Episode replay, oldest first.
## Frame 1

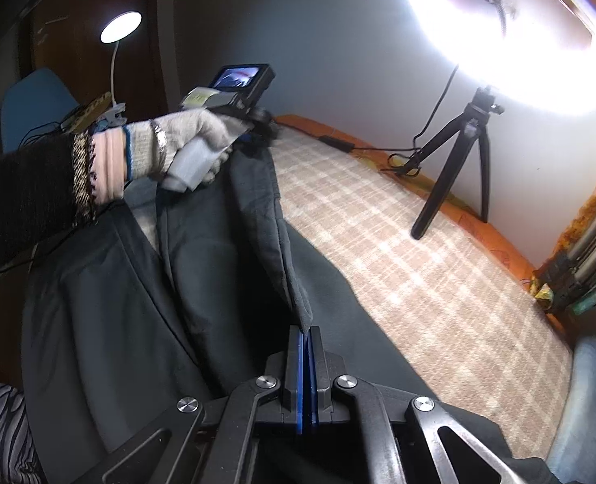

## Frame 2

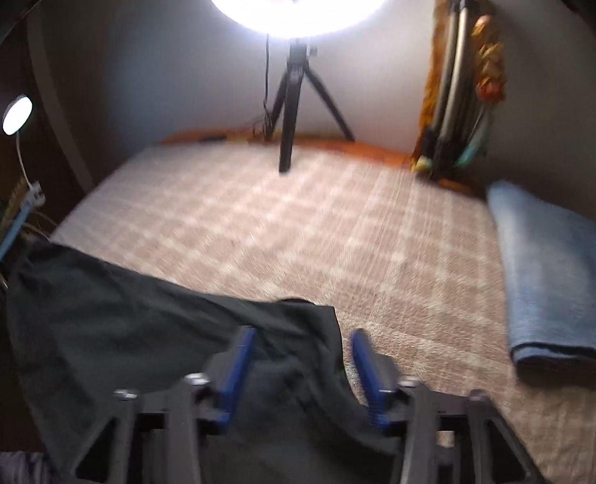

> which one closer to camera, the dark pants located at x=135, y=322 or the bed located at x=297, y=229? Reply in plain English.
It looks like the dark pants is nearer.
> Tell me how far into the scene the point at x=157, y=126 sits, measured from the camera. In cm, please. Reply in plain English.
Approximately 55.9 centimetres.
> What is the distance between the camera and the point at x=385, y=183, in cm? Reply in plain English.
The depth is 31.1 centimetres.
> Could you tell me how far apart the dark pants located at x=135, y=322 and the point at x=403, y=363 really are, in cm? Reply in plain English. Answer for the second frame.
23.1 centimetres or so.
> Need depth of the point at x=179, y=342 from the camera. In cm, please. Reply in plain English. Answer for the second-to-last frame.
Estimated at 15.2 centimetres.
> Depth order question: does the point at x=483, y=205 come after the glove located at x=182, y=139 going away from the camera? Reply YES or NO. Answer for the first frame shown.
YES
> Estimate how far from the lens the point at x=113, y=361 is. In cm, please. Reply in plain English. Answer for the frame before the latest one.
Roughly 13.2 centimetres from the viewpoint.
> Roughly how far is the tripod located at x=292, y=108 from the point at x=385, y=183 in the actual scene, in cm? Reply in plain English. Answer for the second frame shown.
Somewhere around 16.0 centimetres.
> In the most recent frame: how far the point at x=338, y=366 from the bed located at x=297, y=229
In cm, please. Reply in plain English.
approx 14.9 centimetres
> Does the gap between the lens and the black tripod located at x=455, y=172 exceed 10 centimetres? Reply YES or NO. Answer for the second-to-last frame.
YES
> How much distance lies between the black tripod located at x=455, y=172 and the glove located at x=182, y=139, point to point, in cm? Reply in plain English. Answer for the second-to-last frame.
It's about 28.0 centimetres.
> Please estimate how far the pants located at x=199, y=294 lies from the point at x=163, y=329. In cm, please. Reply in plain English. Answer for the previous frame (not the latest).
Straight line: 4.0 centimetres.
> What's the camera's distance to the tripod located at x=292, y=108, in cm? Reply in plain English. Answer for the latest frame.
Roughly 30.4 centimetres from the viewpoint.
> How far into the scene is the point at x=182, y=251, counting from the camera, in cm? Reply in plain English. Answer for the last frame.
24.8 centimetres.
